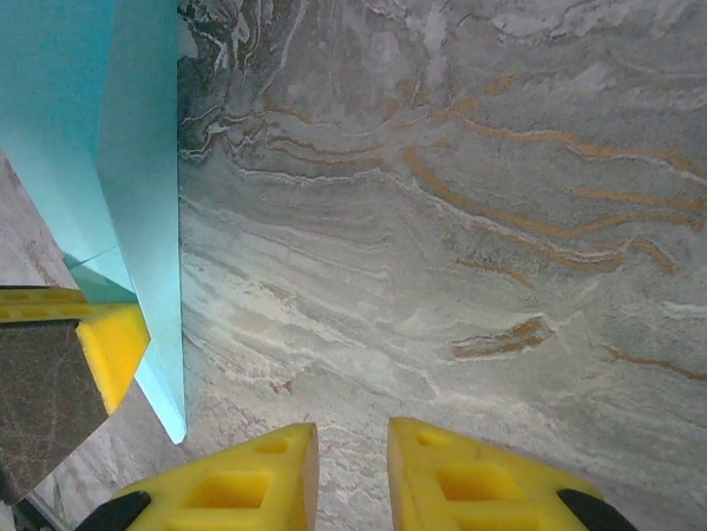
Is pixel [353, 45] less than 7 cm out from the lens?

No.

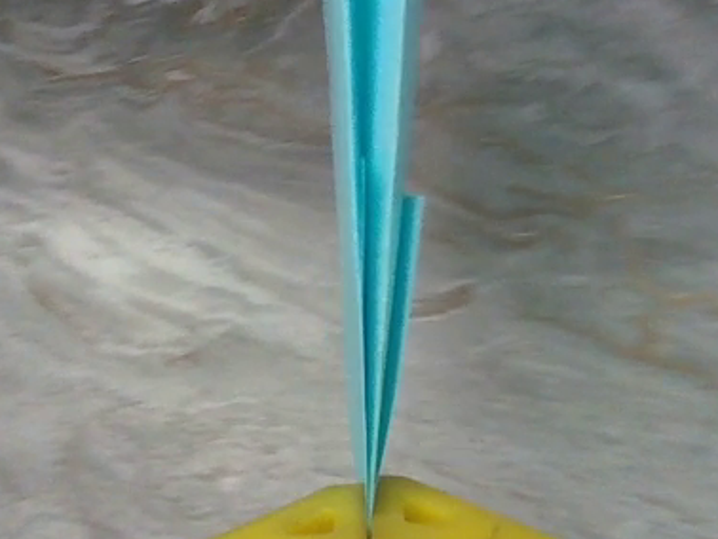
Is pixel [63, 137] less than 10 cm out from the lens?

No.

